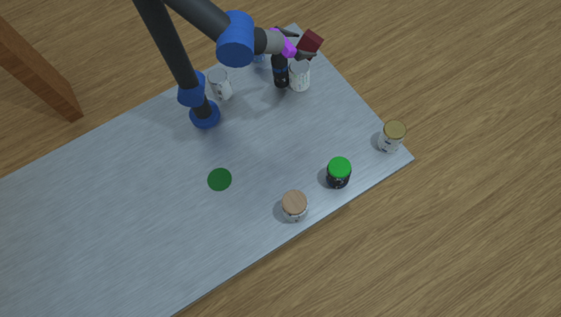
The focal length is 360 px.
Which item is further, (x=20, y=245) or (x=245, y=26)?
(x=20, y=245)

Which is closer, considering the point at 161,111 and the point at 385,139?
the point at 385,139

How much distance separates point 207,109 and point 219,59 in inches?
18.80

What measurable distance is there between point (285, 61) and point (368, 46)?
4.627 feet

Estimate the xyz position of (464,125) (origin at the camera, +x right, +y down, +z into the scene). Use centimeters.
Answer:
(111.3, -19.8, 215.2)

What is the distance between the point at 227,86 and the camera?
1306 millimetres

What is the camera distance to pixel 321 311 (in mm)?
1794

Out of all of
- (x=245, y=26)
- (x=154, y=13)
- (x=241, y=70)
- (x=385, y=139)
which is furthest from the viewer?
(x=241, y=70)

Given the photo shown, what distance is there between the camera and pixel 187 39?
2598mm

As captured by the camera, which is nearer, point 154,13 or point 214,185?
point 154,13

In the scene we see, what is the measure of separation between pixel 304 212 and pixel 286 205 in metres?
0.059

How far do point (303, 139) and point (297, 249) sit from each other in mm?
864

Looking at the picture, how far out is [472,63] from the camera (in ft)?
7.641

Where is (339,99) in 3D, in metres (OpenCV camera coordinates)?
(0.219, -0.221, 1.329)

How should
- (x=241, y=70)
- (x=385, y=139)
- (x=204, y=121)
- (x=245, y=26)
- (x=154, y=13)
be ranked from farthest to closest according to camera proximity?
1. (x=241, y=70)
2. (x=204, y=121)
3. (x=385, y=139)
4. (x=154, y=13)
5. (x=245, y=26)

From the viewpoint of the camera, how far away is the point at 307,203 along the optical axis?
108.3 cm

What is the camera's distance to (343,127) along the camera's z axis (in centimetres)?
128.0

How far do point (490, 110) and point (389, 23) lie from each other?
903 millimetres

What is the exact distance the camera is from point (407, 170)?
2063 millimetres

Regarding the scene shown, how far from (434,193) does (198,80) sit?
4.864 ft

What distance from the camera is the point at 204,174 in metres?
1.246

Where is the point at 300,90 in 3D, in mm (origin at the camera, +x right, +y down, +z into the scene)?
(74, -256, 1344)

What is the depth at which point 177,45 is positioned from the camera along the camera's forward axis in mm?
968
